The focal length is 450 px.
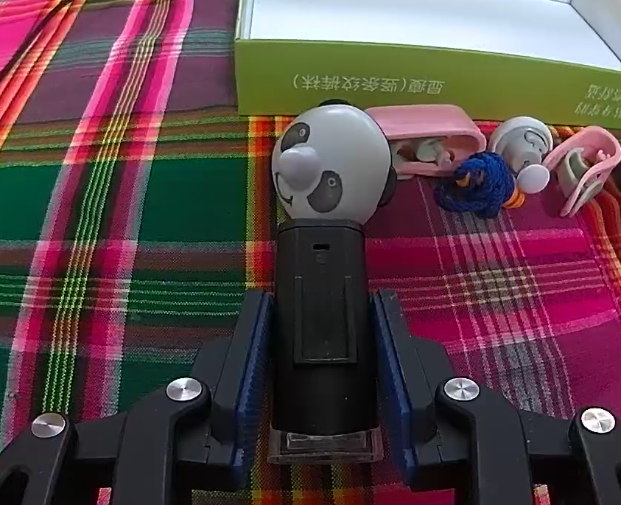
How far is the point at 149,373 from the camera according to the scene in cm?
11.9

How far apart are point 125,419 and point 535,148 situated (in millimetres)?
153

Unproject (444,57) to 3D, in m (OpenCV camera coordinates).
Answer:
(0.050, -0.071, 0.151)

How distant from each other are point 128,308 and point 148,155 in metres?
0.063

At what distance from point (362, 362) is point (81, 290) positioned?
8.9 cm

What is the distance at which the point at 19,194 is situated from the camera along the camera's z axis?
0.486 feet

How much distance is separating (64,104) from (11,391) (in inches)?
5.06

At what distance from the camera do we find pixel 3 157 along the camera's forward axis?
15.8 cm

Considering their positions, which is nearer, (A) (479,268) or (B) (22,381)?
(B) (22,381)

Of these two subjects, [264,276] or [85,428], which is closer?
[85,428]

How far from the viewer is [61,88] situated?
0.594 feet

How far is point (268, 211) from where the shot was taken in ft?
0.494

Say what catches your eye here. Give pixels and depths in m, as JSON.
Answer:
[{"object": "panda fan", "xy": [325, 276], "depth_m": 0.116}, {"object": "plaid tablecloth", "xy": [41, 217], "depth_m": 0.144}, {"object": "green box", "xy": [439, 33], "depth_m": 0.217}]

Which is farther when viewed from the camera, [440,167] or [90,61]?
[90,61]

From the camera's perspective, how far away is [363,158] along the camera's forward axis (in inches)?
5.21

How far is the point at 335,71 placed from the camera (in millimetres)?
155

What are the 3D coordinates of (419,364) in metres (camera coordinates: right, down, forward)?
(0.022, 0.023, 0.090)

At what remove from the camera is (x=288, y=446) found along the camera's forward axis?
4.03 inches
